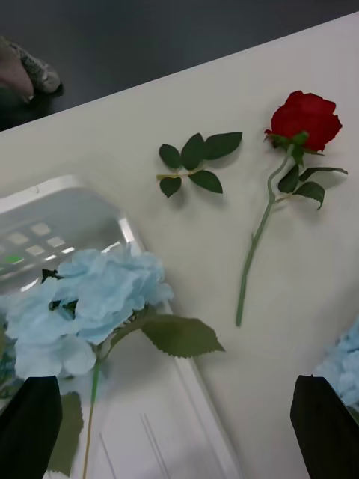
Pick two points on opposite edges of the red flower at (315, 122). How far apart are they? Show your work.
Physical span ≈ 8.1 cm
Endpoints: (278, 109), (338, 131)
Apparent span = √((338 − 278)² + (131 − 109)²) = 64 px
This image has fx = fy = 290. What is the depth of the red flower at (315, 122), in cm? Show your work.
Depth = focal length × physical span ÷ apparent span = 290 × 8.1 ÷ 64 = 36.7 cm
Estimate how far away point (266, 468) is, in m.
0.32
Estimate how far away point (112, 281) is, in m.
0.26
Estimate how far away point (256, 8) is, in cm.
156.4
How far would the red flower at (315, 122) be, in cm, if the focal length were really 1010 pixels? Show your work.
Depth = focal length × physical span ÷ apparent span = 1010 × 8.1 ÷ 64 = 127.8 cm
